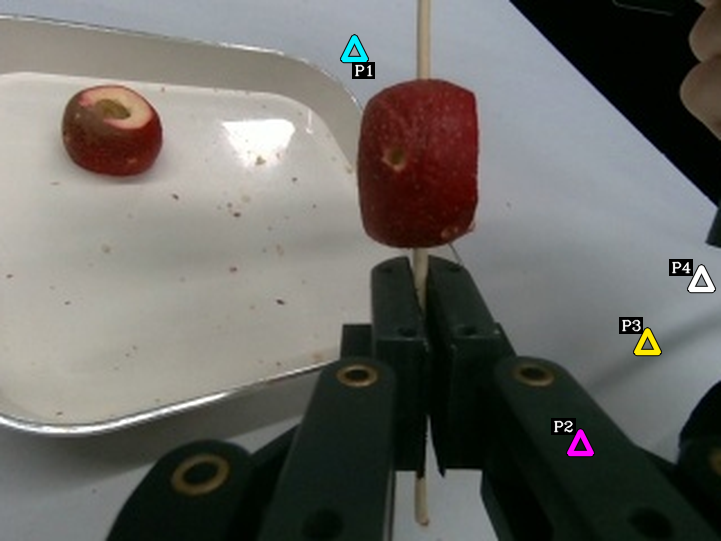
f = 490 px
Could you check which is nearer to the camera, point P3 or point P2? Point P2
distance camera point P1 0.298 meters
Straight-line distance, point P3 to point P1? 0.231 meters
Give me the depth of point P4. 0.298 meters
